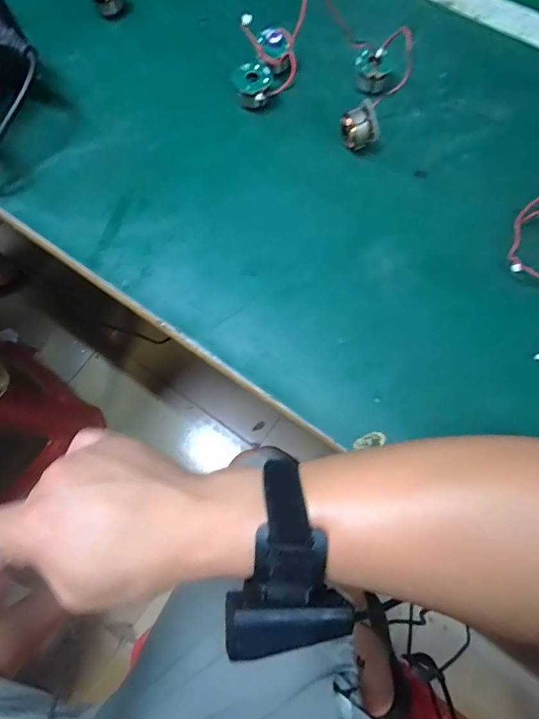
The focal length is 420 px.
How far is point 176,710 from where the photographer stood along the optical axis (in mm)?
403

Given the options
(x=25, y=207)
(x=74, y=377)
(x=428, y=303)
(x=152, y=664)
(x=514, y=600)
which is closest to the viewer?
(x=514, y=600)

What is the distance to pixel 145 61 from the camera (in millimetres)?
393

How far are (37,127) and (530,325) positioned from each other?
43.2cm

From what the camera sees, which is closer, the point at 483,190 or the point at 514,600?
the point at 514,600

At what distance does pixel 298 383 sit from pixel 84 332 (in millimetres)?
1036

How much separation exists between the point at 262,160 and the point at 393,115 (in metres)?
0.119

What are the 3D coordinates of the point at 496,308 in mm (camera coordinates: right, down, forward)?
(162, -37, 297)

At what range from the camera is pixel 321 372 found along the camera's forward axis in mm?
293

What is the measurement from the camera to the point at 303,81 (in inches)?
14.65

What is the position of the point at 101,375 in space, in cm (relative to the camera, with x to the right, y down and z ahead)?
(-45.3, 4.2, 111.6)

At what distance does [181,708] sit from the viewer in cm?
40.2

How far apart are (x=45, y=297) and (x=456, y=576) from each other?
1.226m

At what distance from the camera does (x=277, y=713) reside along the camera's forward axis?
38.5 centimetres

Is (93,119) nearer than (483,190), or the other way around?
(483,190)

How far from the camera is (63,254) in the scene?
328 millimetres

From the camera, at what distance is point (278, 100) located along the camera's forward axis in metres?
0.368

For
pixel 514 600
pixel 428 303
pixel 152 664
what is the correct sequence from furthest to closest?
pixel 152 664 → pixel 428 303 → pixel 514 600

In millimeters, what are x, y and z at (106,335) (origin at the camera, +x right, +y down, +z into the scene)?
(-460, -68, 1169)

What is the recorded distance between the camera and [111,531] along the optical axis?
214 millimetres

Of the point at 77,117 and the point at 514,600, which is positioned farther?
the point at 77,117

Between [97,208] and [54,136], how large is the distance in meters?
0.086

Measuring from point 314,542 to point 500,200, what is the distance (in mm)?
293
